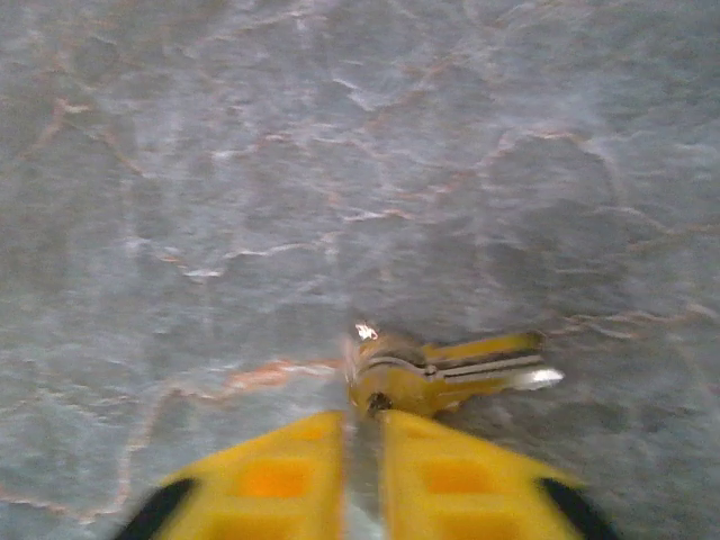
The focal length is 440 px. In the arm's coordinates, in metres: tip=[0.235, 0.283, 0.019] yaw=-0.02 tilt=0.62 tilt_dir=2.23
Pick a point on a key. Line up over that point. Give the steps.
Key: pixel (450, 371)
Spot straight below the gripper: (372, 426)
Offset right in the picture ≈ 0.018 m
Offset up in the picture ≈ 0.014 m
Picture right, in the arm's axes = (cos(yaw), sin(yaw)) = (cos(-0.02), sin(-0.02)) = (1.000, -0.020)
Picture up, in the arm's axes = (-sin(yaw), cos(yaw)) = (0.020, 1.000)
Move = offset right × picture right + offset up × picture up = 0.018 × (1.000, -0.020) + 0.014 × (0.020, 1.000) = (0.018, 0.014) m
Goal = tip + move = (0.235, 0.283) + (0.018, 0.014) = (0.253, 0.297) m
Distance to move = √(0.018² + 0.014²) = 0.023 m
Lined up before the move (within 0.02 m)? 0.023 ≥ 0.02, so no
